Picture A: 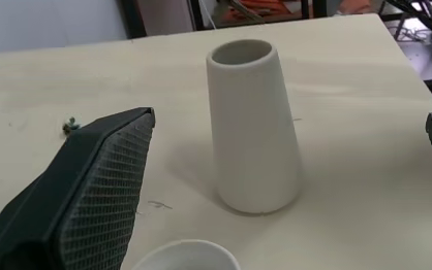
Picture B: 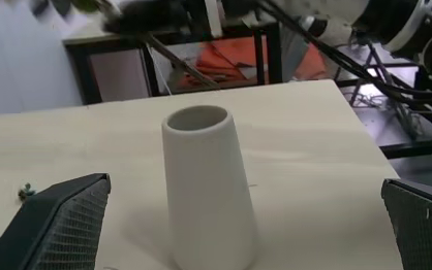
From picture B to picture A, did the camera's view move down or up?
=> down
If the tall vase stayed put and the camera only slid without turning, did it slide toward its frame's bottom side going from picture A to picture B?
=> no
